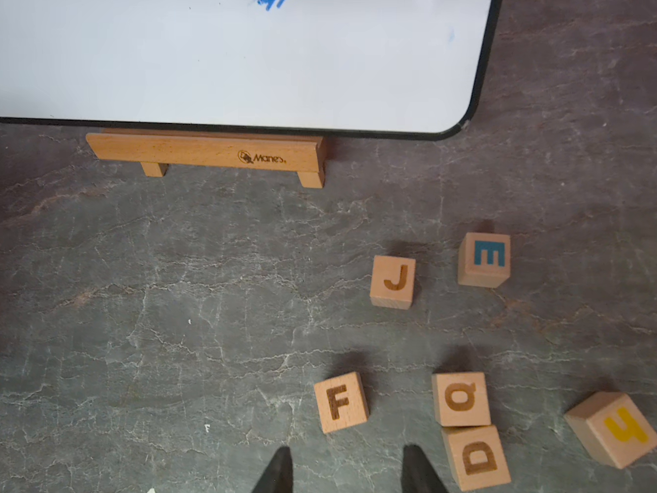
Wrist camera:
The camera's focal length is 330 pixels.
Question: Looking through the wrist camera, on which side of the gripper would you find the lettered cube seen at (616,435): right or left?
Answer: right

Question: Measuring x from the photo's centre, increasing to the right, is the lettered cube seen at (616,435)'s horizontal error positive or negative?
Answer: positive

